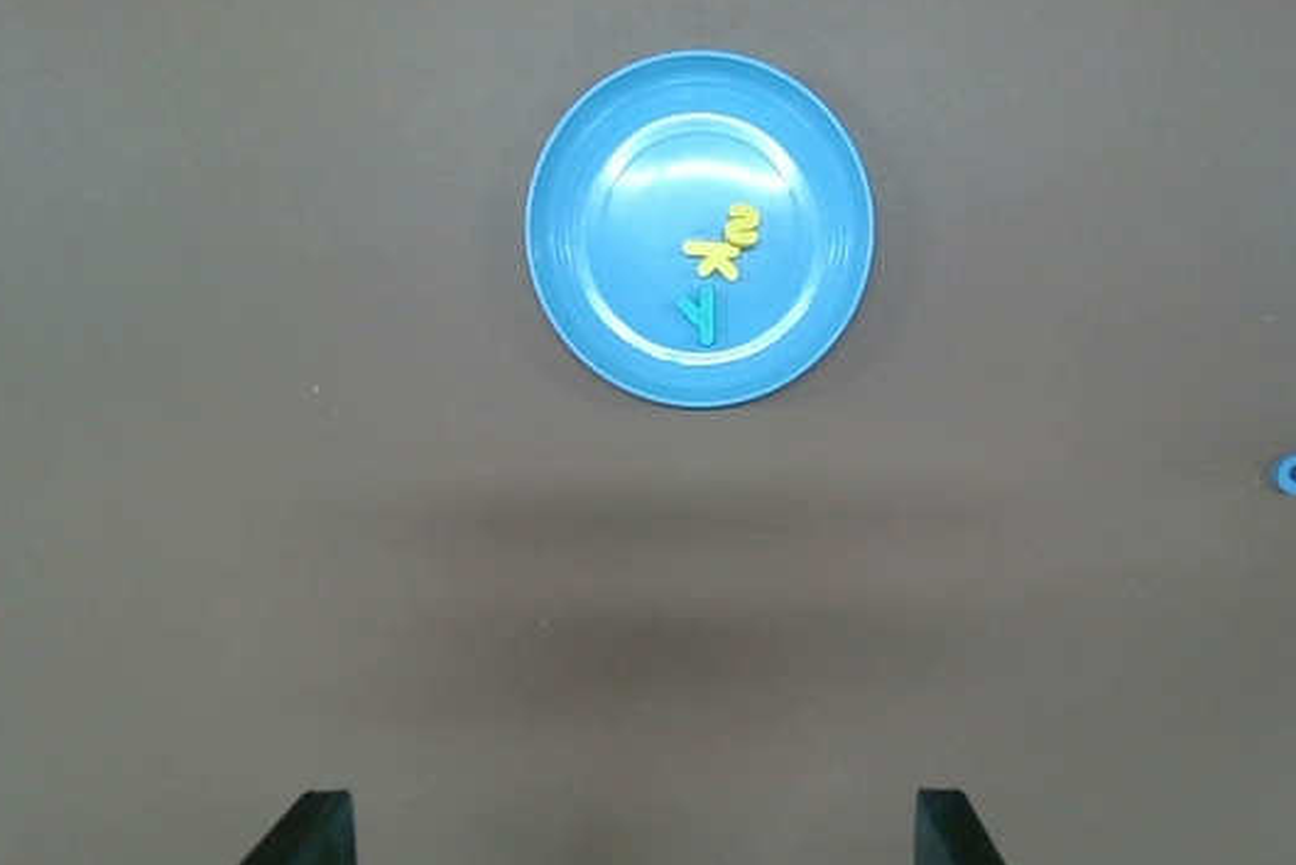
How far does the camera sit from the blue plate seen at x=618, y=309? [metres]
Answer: 0.562 metres
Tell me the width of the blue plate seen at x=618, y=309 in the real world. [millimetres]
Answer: 199 millimetres
